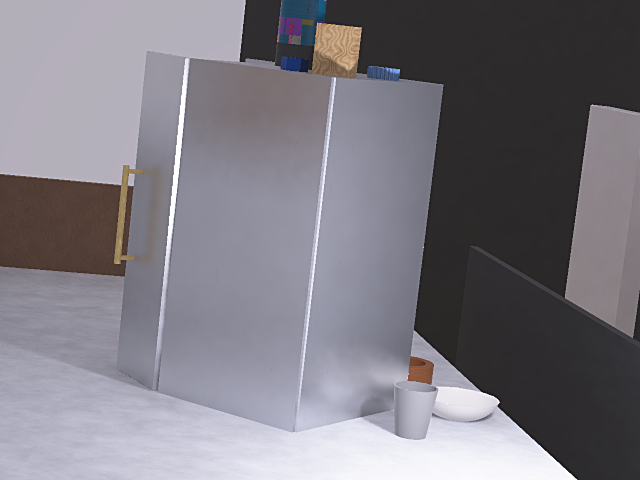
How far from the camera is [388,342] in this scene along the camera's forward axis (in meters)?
2.691

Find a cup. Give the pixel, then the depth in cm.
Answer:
(413, 408), 253.8 cm

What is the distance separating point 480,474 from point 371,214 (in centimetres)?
46.3

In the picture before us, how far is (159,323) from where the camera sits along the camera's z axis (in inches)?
104.67

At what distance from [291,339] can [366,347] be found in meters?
0.182

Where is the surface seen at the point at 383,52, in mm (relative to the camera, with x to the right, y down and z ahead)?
(293, -865, 7379)

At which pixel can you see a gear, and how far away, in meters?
[383, 73], 2.607 meters

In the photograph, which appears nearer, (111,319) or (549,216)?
(111,319)

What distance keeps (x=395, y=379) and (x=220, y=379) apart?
320 millimetres

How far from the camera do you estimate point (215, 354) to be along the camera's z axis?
2.597 metres

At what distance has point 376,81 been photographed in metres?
2.530

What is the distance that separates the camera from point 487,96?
6.872 m

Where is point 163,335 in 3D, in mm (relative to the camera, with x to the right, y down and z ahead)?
(-260, 159, 2661)

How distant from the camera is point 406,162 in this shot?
264.1cm

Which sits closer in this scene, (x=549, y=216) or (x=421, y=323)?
(x=549, y=216)

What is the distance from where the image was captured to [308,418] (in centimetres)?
253.6

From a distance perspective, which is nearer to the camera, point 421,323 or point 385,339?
point 385,339

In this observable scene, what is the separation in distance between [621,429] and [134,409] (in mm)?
886

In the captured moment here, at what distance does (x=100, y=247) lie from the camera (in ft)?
12.274
